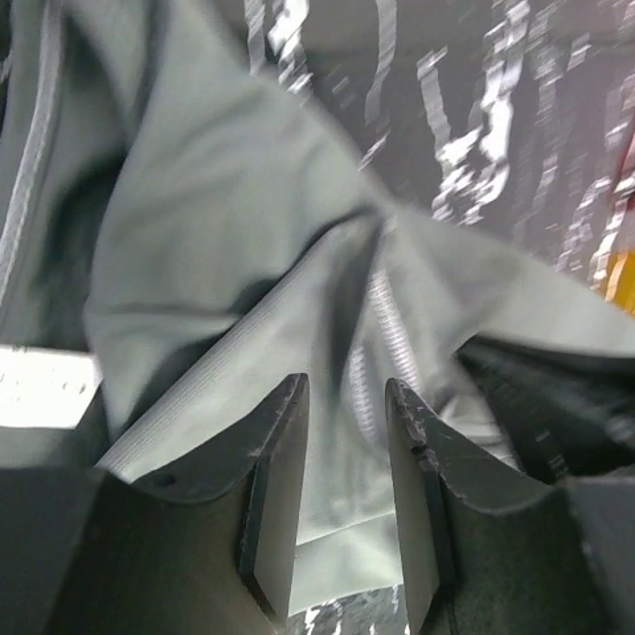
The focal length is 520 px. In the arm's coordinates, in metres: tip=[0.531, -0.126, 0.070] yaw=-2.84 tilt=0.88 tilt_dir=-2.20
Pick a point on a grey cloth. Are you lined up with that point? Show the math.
Grey cloth: pixel (255, 261)
Going straight down, the gripper lands at: (249, 337)
Error right in the picture ≈ 0.007 m
Error up in the picture ≈ 0.025 m
Picture right, in the arm's axes = (cos(yaw), sin(yaw)) = (cos(-2.84), sin(-2.84)) = (-0.955, -0.297)
Picture up, in the arm's axes = (-sin(yaw), cos(yaw)) = (0.297, -0.955)
Move = error right · picture right + error up · picture up = 0.007 · (-0.955, -0.297) + 0.025 · (0.297, -0.955) = (0.001, -0.026) m
Goal = tip + move = (0.531, -0.126) + (0.001, -0.026) = (0.532, -0.152) m
Length of the move = √(0.001² + (-0.026)²) = 0.026 m
Lined up (within 0.02 m)? 0.026 ≥ 0.02, so no
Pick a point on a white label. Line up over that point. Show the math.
White label: pixel (29, 386)
Going straight down, the gripper lands at: (249, 337)
Error right in the picture ≈ -0.067 m
Error up in the picture ≈ 0.002 m
Picture right, in the arm's axes = (cos(yaw), sin(yaw)) = (cos(-2.84), sin(-2.84)) = (-0.955, -0.297)
Picture up, in the arm's axes = (-sin(yaw), cos(yaw)) = (0.297, -0.955)
Move = error right · picture right + error up · picture up = -0.067 · (-0.955, -0.297) + 0.002 · (0.297, -0.955) = (0.065, 0.018) m
Goal = tip + move = (0.531, -0.126) + (0.065, 0.018) = (0.596, -0.108) m
Length of the move = √(0.065² + 0.018²) = 0.067 m
Lined up before moving (within 0.02 m)? 0.067 ≥ 0.02, so no
